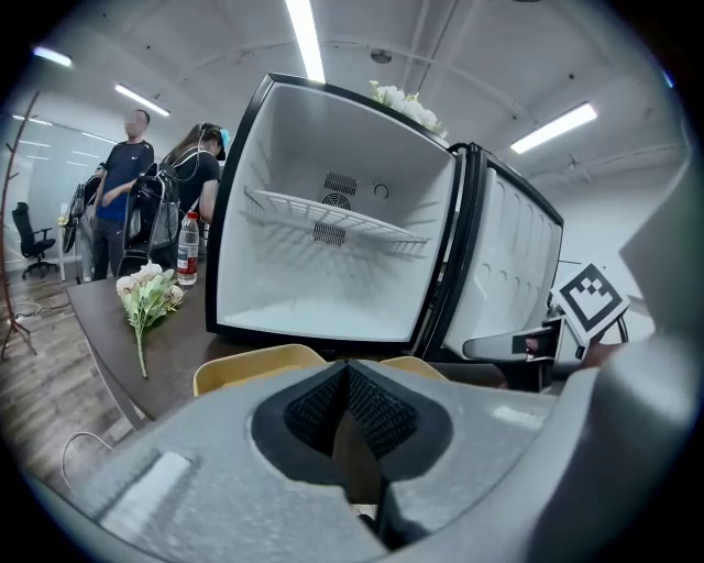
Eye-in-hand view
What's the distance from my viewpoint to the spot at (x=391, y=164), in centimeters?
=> 37.0 cm
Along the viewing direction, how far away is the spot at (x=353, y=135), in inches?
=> 11.4 in
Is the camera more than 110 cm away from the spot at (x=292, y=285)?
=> no
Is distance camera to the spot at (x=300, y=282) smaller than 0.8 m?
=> yes
